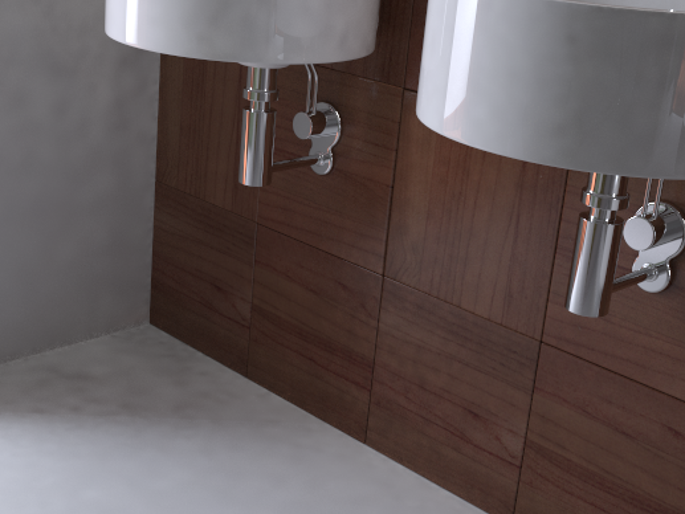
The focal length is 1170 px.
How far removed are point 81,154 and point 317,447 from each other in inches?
28.1

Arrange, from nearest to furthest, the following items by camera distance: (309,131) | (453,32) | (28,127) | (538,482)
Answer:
(453,32) → (538,482) → (309,131) → (28,127)

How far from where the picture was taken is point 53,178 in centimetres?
219

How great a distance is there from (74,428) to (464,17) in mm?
1126

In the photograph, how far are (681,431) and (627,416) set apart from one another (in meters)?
0.08

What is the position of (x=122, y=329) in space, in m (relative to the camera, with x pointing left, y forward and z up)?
(0.46, 2.42, -0.15)

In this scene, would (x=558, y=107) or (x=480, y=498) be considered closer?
(x=558, y=107)

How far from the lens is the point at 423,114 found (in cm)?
134

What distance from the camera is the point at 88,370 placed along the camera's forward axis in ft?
7.35

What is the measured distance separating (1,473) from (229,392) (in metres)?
0.49

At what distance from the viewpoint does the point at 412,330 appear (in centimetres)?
194

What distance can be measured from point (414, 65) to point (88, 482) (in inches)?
33.0

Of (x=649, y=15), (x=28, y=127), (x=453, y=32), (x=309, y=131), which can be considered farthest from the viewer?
(x=28, y=127)

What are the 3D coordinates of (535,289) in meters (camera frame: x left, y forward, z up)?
(-0.28, 1.75, -0.05)

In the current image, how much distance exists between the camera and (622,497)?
1.72m

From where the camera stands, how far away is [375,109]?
6.26ft

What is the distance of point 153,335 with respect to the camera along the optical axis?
242 centimetres

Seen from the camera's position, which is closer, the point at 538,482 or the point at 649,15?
the point at 649,15

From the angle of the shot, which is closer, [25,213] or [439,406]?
[439,406]

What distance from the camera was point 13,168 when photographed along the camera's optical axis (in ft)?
6.95

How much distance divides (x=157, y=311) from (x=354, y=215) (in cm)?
64

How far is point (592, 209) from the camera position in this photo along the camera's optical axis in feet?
4.78

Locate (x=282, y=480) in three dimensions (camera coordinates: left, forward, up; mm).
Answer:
(99, 1936, -366)
